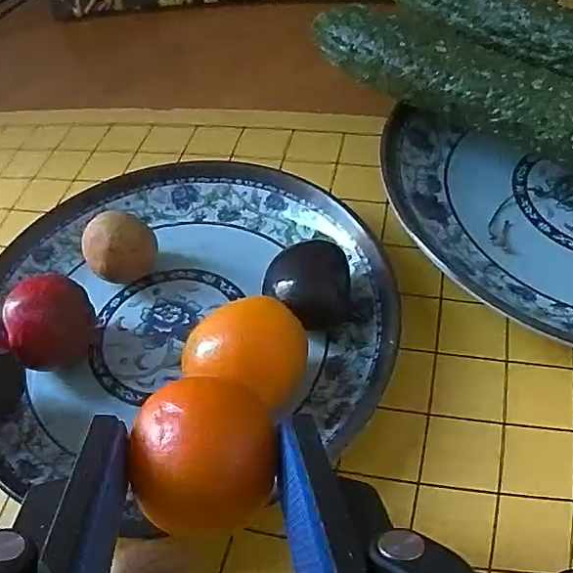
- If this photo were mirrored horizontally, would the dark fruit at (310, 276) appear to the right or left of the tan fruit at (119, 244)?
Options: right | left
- left
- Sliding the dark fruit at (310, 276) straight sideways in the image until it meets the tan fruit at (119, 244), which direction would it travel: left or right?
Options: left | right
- left
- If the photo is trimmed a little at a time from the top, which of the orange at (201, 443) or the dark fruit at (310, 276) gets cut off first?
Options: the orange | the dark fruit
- the dark fruit
